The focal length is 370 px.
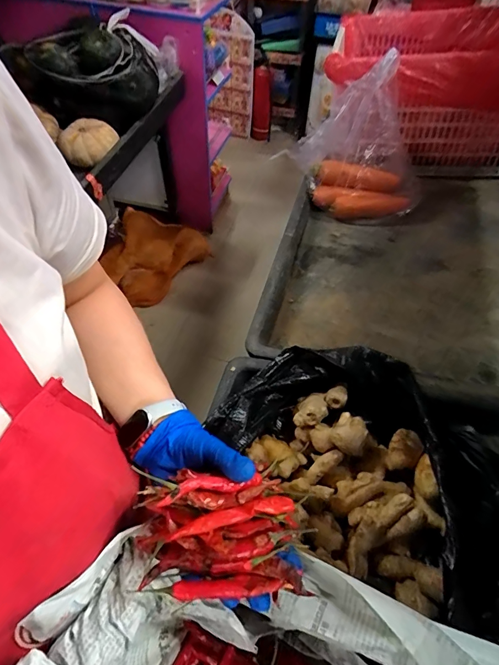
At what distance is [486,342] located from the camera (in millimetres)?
727

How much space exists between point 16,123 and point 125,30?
1.121 m

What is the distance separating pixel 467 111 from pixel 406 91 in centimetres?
28.5

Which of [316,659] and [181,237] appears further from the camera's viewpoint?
[181,237]

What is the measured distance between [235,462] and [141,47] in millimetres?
1204

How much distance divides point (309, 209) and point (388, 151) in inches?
8.93

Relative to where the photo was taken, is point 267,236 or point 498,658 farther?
point 267,236

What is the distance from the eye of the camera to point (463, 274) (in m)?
0.864

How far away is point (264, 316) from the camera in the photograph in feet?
2.366

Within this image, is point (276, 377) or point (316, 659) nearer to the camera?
point (316, 659)

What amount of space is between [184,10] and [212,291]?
0.986 m

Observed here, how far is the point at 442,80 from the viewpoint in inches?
33.27

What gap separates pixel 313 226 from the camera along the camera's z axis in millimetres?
962

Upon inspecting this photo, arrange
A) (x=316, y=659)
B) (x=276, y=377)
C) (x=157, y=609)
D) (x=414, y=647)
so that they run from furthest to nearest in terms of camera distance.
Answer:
1. (x=276, y=377)
2. (x=316, y=659)
3. (x=157, y=609)
4. (x=414, y=647)

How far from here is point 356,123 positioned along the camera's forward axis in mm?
774

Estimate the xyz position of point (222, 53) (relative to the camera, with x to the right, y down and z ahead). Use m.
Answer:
(-0.098, -1.023, 1.366)

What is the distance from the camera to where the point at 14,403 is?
18.8 centimetres

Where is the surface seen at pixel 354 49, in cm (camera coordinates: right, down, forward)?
(25.9, -70.1, 92.1)

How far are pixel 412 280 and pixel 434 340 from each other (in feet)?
0.540

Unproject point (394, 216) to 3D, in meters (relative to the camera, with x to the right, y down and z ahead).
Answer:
(0.381, -0.304, 0.980)

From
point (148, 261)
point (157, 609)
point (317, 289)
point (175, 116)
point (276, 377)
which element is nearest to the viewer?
point (157, 609)

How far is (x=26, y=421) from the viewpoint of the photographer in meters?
0.193

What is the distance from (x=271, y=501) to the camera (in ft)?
0.889
